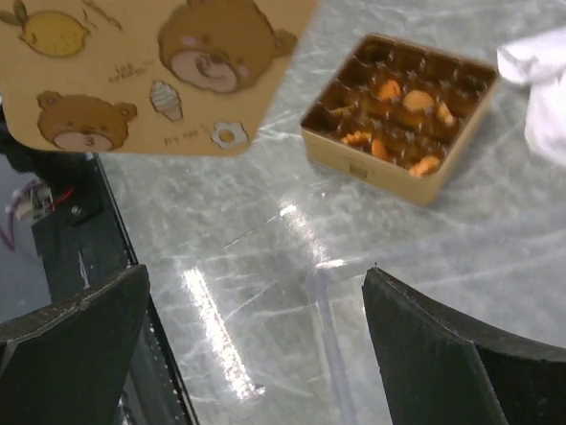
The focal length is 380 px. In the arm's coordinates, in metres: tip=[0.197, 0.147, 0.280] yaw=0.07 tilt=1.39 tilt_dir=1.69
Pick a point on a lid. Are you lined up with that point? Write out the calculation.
Lid: pixel (173, 77)
Where the gripper would land if lowered straight down: (332, 373)
Offset right in the picture ≈ -0.062 m
Offset up in the picture ≈ 0.149 m
Picture right, in the arm's axes = (cos(yaw), sin(yaw)) = (cos(0.07), sin(0.07)) = (0.998, 0.070)
Picture up, in the arm's axes = (-sin(yaw), cos(yaw)) = (-0.070, 0.998)
Move = offset right · picture right + offset up · picture up = -0.062 · (0.998, 0.070) + 0.149 · (-0.070, 0.998) = (-0.072, 0.144) m
Goal = tip + move = (0.197, 0.147) + (-0.072, 0.144) = (0.125, 0.291) m
Distance to move = √((-0.072)² + 0.144²) = 0.161 m
Lined up (within 0.02 m)? 0.161 ≥ 0.02, so no
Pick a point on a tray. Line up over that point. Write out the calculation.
Tray: pixel (475, 269)
Where the gripper would land if lowered straight down: (332, 373)
Offset right in the picture ≈ 0.159 m
Offset up in the picture ≈ 0.099 m
Picture right, in the arm's axes = (cos(yaw), sin(yaw)) = (cos(0.07), sin(0.07)) = (0.998, 0.070)
Picture up, in the arm's axes = (-sin(yaw), cos(yaw)) = (-0.070, 0.998)
Move = offset right · picture right + offset up · picture up = 0.159 · (0.998, 0.070) + 0.099 · (-0.070, 0.998) = (0.152, 0.110) m
Goal = tip + move = (0.197, 0.147) + (0.152, 0.110) = (0.349, 0.257) m
Distance to move = √(0.152² + 0.110²) = 0.188 m
Lined up already (within 0.02 m)? 0.188 ≥ 0.02, so no
